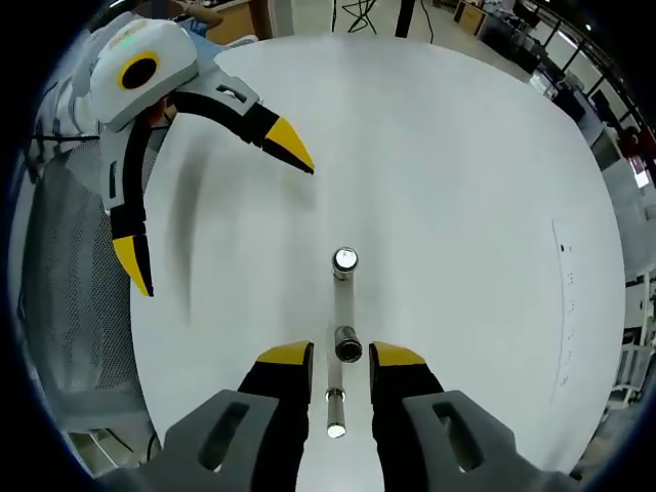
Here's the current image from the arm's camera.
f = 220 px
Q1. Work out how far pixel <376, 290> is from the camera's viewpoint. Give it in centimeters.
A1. 17.6 cm.

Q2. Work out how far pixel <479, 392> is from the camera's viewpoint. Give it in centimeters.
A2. 15.3 cm.

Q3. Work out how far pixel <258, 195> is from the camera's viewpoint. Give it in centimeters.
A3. 19.4 cm.

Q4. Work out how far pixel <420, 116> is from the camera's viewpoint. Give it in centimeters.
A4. 22.2 cm.

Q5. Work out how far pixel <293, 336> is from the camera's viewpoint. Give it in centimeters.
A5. 16.7 cm.

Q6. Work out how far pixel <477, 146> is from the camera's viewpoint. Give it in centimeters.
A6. 21.6 cm.

